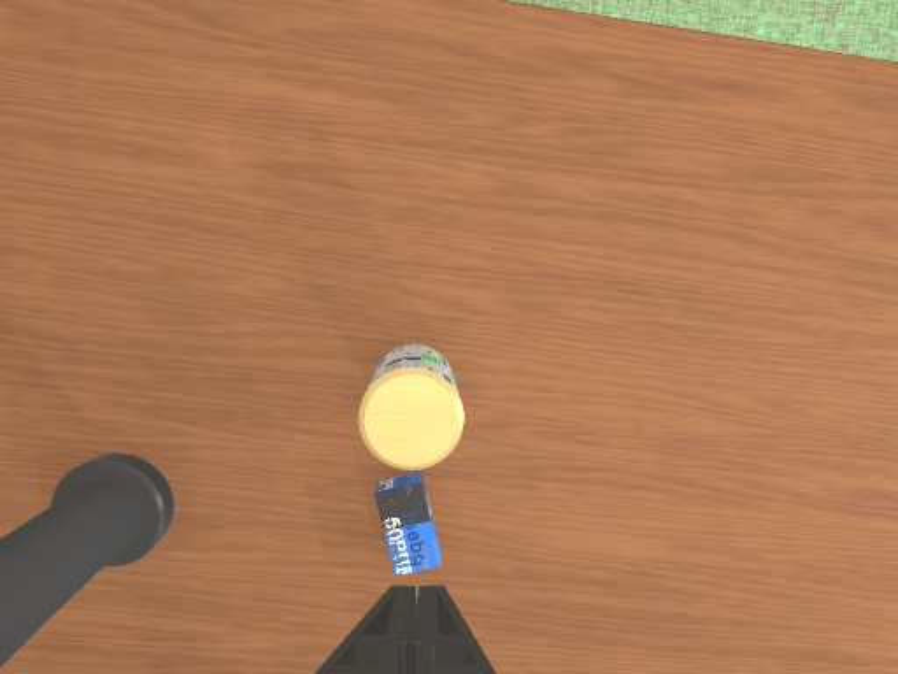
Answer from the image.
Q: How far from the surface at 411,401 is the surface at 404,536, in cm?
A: 16.6
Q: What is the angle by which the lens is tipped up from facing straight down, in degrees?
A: 7
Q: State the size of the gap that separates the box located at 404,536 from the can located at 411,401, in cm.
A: 4.4
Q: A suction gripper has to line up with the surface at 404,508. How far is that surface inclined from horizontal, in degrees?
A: 0
